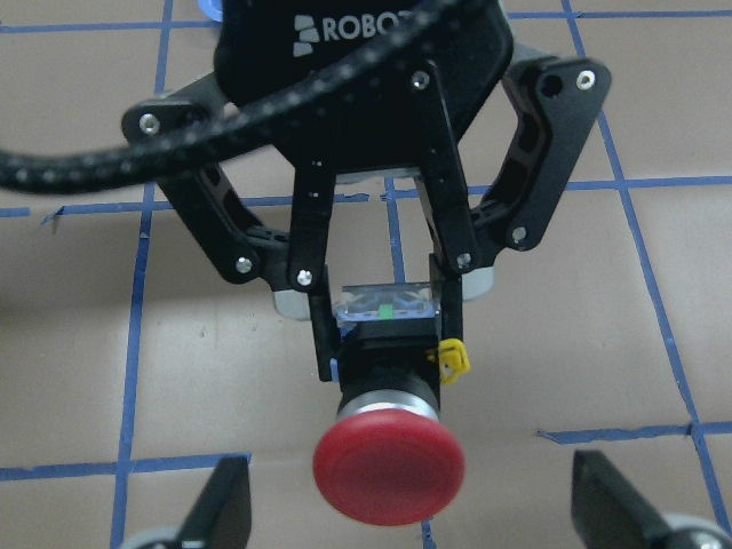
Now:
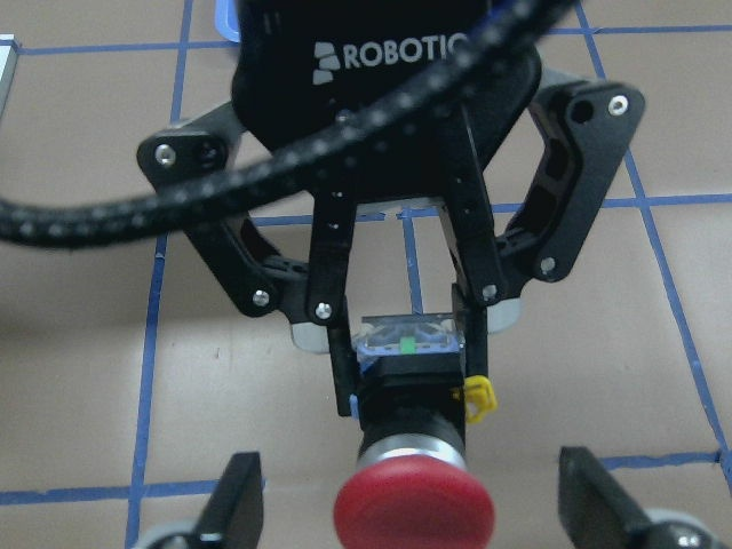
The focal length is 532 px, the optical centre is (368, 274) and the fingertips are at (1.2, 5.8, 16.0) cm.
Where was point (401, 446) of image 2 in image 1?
[377, 401]
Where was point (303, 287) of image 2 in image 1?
[285, 255]
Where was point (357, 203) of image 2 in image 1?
[336, 173]
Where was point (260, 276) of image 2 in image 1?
[243, 243]
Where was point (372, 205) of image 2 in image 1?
[351, 175]
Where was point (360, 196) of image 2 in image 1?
[340, 167]
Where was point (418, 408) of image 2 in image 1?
[393, 368]
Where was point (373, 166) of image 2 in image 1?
[349, 133]
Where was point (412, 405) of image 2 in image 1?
[388, 365]
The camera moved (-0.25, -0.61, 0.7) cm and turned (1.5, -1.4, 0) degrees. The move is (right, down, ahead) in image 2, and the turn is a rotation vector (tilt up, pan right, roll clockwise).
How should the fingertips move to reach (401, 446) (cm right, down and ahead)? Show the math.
In image 1: (377, 401)
Lens distortion: small
With the camera's turn undone = (377, 401) rotated by (-1.5, 1.4, 0) degrees = (390, 416)
Disparity in y = 416 - 446 = -30 px
Pixels from centre = 416 - 274 = 142 px
Depth = (focal length × move down - pixels from centre × move ahead) / disparity = (532 × (-0.61) - 142 × 0.7) / (-30) = (-324.52 - 99.4) / (-30) = -423.92 / (-30) = 14.1 cm
Right of the camera = (x - centre x) × depth / focal length = (401 - 368) × 14.1 / 532 = 0.9 cm
Down from the camera = (y - centre y) × depth / focal length = (446 - 274) × 14.1 / 532 = 4.6 cm
Offset = (right, down, depth) - fingertips = (0.9, 4.6, 14.1) - (1.2, 5.8, 16.0) = (-0.3, -1.2, -1.9) cm
Between the fingers? maybe
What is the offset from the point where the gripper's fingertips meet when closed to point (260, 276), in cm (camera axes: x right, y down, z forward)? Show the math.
In image 1: (243, 243)
Lens distortion: small
With the camera's turn undone = (243, 243) rotated by (-1.5, 1.4, 0) degrees = (257, 257)
Disparity in y = 257 - 276 = -19 px
Pixels from centre = 257 - 274 = -17 px
Depth = (focal length × move down - pixels from centre × move ahead) / disparity = (532 × (-0.61) - (-17) × 0.7) / (-19) = (-324.52 - (-11.9)) / (-19) = -312.62 / (-19) = 16.5 cm
Right of the camera = (x - centre x) × depth / focal length = (260 - 368) × 16.5 / 532 = -3.3 cm
Down from the camera = (y - centre y) × depth / focal length = (276 - 274) × 16.5 / 532 = 0.1 cm
Offset = (right, down, depth) - fingertips = (-3.3, 0.1, 16.5) - (1.2, 5.8, 16.0) = (-4.5, -5.7, 0.5) cm
Between the fingers? no
